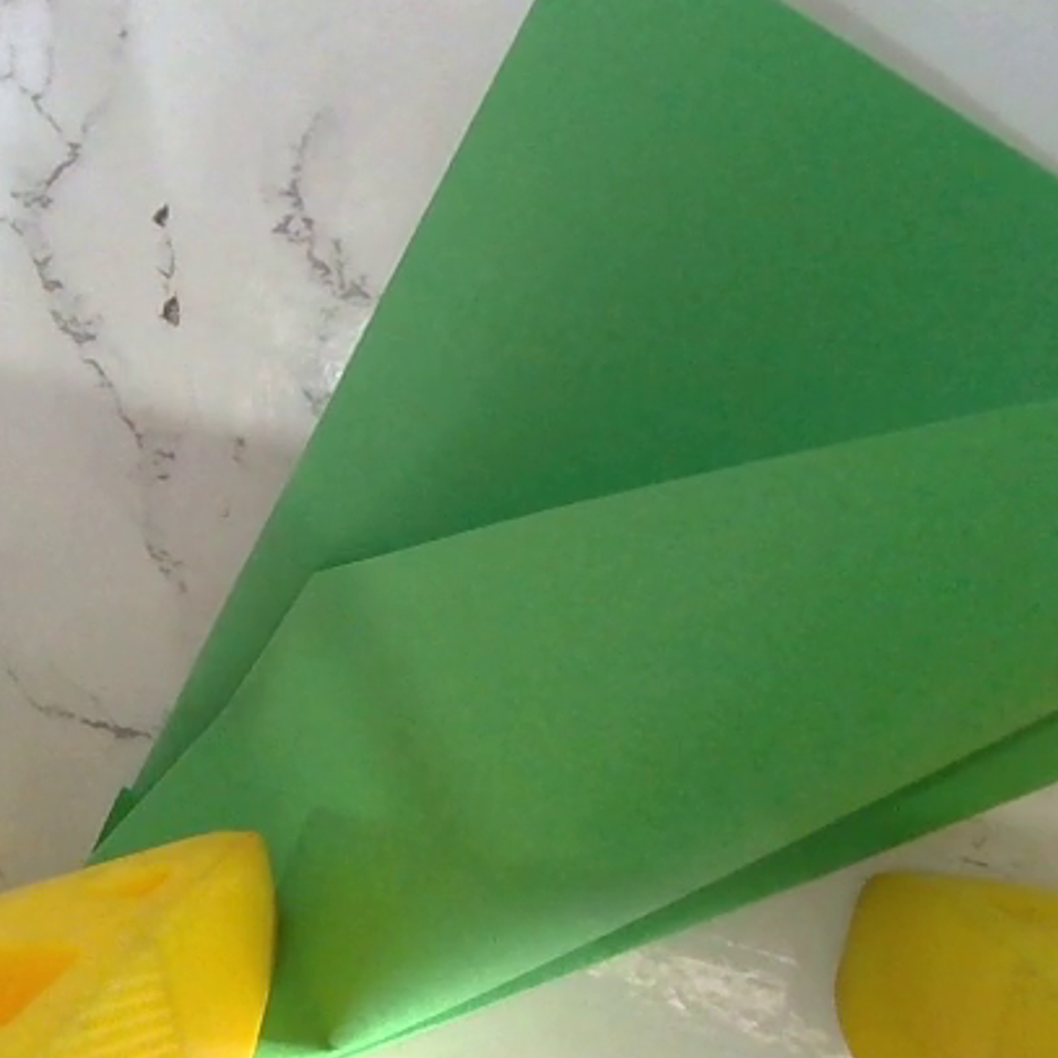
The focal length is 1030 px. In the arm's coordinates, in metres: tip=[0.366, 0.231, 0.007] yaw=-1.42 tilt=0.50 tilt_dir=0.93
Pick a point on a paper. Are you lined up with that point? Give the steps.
Paper: at (786, 487)
Spot straight below the gripper: (588, 892)
Offset right in the image ≈ 0.019 m
Offset up in the image ≈ 0.038 m
Image right, in the arm's axes = (cos(yaw), sin(yaw)) = (cos(-1.42), sin(-1.42)) = (0.150, -0.989)
Image up, in the arm's axes = (-sin(yaw), cos(yaw)) = (0.989, 0.150)
Move = offset right × image right + offset up × image up = 0.019 × (0.150, -0.989) + 0.038 × (0.989, 0.150) = (0.040, -0.013) m
Goal = tip + move = (0.366, 0.231) + (0.040, -0.013) = (0.406, 0.218) m
Distance to move = √(0.040² + (-0.013)²) = 0.042 m
Lined up (within 0.02 m)? 0.042 ≥ 0.02, so no
